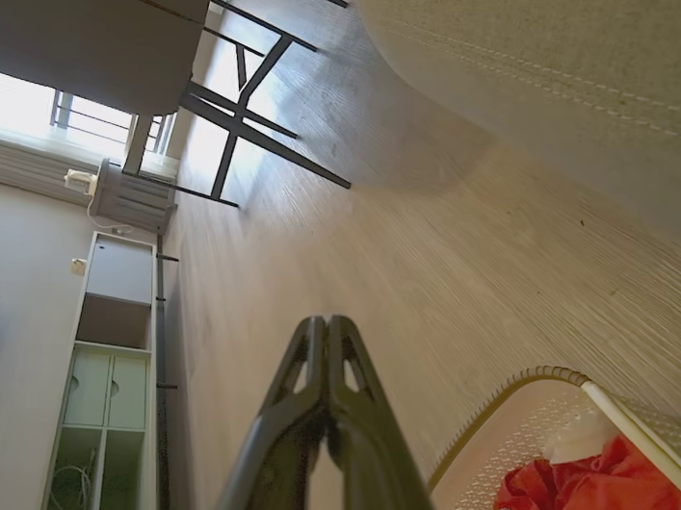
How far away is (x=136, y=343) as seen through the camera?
8.209 feet

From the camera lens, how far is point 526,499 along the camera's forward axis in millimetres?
463

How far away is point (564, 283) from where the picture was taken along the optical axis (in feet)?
1.894

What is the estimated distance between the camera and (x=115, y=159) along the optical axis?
3.659m

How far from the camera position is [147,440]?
5.888 feet

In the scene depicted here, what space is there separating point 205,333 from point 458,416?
5.089 ft

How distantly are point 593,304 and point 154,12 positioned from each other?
0.824 meters

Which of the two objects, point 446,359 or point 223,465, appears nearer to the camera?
point 446,359

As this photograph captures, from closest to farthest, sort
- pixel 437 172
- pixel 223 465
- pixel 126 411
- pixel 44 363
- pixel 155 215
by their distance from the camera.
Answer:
pixel 437 172 < pixel 223 465 < pixel 126 411 < pixel 44 363 < pixel 155 215

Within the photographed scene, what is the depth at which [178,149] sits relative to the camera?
3810 millimetres

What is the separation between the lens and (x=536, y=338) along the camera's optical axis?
59.4 cm

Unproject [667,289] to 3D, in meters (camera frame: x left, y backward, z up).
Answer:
(-0.322, -0.475, -0.034)

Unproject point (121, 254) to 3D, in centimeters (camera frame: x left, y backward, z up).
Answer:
(126.4, -269.4, 0.2)

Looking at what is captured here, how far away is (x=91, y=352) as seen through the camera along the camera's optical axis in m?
2.015

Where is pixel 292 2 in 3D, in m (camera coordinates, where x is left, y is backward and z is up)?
(0.193, -1.874, 1.009)

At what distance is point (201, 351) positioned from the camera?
2.028 metres

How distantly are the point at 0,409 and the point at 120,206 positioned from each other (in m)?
1.889

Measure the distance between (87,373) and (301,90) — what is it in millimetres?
1430

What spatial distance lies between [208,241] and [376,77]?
4.793 ft

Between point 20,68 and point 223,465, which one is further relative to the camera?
point 223,465

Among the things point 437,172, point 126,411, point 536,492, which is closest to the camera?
point 536,492

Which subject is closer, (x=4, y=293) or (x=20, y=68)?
(x=20, y=68)

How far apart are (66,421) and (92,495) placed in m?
0.280
